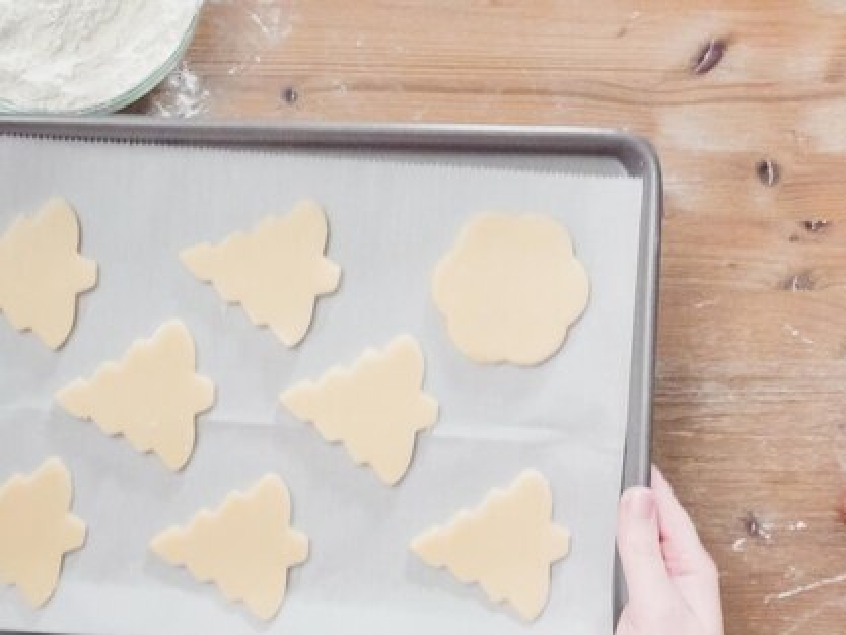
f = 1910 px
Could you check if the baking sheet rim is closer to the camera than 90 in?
yep

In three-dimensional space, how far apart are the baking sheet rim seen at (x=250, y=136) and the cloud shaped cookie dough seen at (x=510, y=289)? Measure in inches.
6.4

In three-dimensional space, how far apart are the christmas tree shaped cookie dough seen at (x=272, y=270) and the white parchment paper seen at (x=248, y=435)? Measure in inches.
3.6

